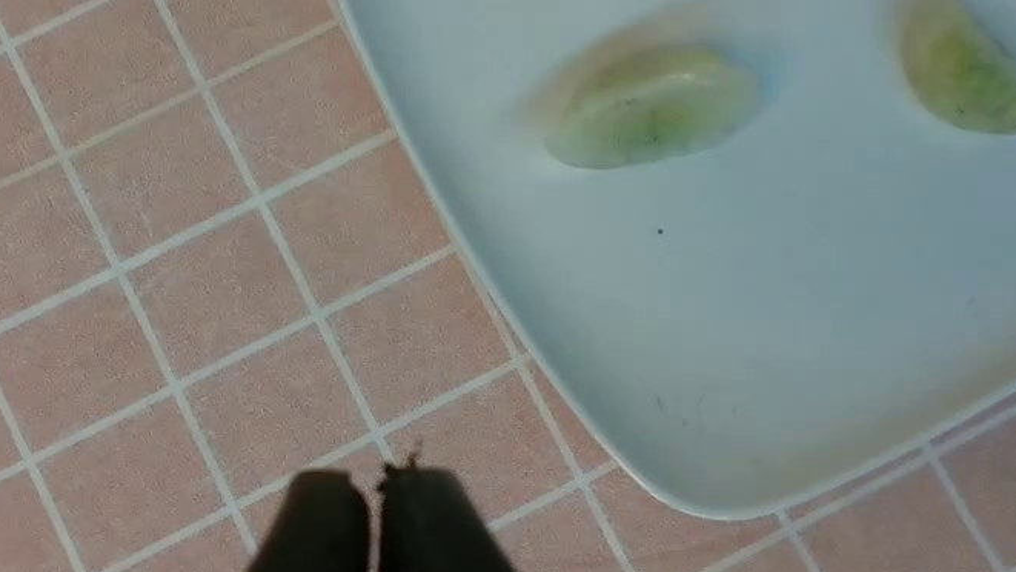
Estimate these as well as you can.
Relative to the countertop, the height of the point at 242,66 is 0 mm.
